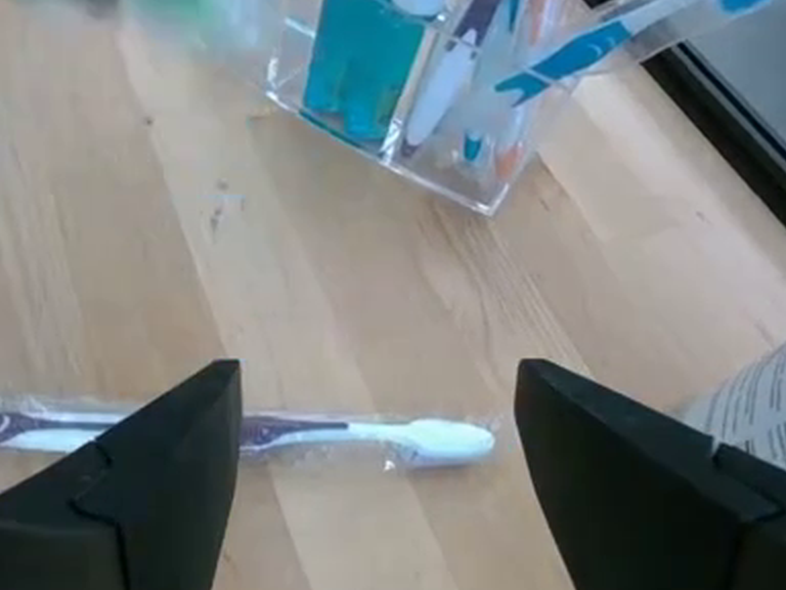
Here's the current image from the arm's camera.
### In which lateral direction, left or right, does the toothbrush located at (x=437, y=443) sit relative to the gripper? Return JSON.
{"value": "right"}

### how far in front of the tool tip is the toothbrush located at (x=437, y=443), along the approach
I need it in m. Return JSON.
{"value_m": 0.095}

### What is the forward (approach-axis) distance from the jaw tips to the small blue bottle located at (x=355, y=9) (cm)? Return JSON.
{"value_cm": 19.1}

